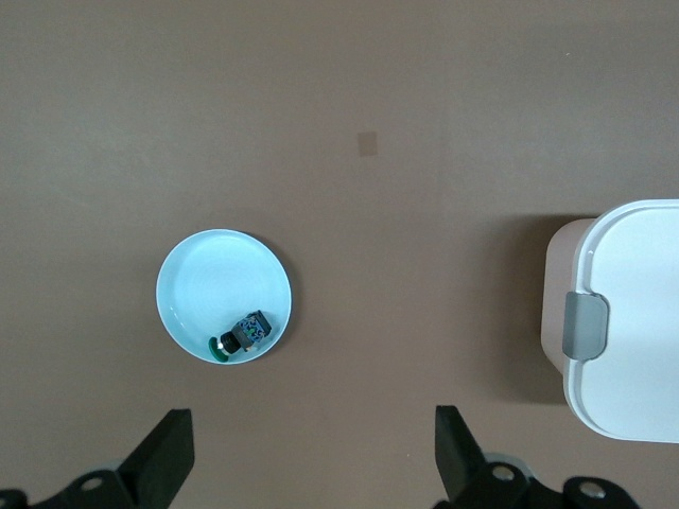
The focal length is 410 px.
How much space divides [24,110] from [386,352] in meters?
0.593

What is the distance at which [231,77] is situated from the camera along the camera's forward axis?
0.529 metres

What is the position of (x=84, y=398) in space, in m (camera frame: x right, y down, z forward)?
(-0.385, 0.207, 0.607)

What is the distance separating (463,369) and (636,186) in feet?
1.050

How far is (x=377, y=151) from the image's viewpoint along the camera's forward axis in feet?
1.731

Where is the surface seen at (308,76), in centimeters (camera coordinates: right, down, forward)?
(-4.4, -23.2, 52.1)

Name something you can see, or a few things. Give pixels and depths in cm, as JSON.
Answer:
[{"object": "white box", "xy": [637, 318], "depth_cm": 38.0}, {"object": "blue dish", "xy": [219, 287], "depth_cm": 56.5}]

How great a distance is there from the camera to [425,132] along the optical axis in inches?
20.47

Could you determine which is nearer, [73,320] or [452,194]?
[452,194]

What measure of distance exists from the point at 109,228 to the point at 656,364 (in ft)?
2.173

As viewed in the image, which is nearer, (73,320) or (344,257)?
(344,257)

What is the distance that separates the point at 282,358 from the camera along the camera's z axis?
1.887ft

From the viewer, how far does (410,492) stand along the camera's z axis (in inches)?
23.19

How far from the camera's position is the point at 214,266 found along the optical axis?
1.840ft

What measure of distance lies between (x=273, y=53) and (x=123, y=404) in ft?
1.767

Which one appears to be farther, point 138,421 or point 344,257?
point 138,421

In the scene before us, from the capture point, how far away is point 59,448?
620mm

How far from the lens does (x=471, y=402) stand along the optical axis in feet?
1.850
